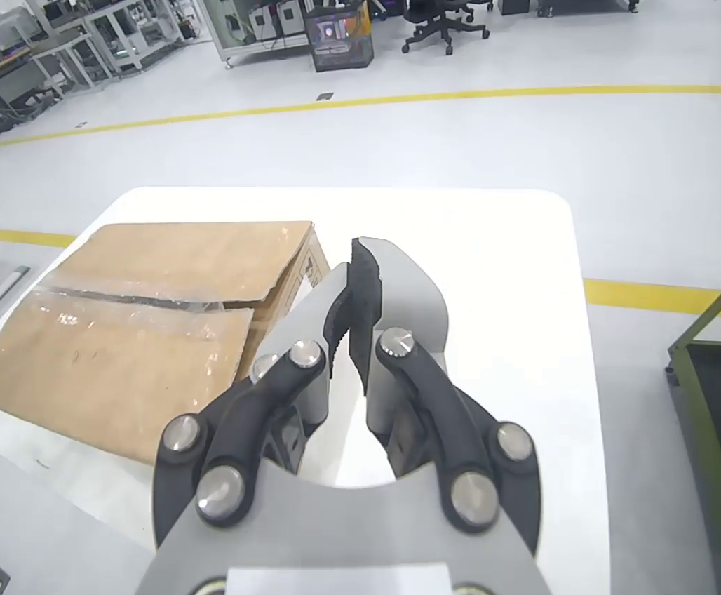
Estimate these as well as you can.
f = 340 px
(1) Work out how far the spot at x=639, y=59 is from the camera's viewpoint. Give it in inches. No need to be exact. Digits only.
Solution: 76
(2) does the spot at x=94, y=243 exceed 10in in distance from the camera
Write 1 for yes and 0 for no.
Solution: 1
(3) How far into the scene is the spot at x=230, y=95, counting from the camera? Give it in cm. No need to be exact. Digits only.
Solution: 273
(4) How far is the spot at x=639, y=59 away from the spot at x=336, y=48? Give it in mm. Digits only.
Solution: 2197
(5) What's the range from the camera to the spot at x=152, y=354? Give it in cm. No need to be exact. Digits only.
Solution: 28
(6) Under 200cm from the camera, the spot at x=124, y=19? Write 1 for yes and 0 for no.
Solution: 0
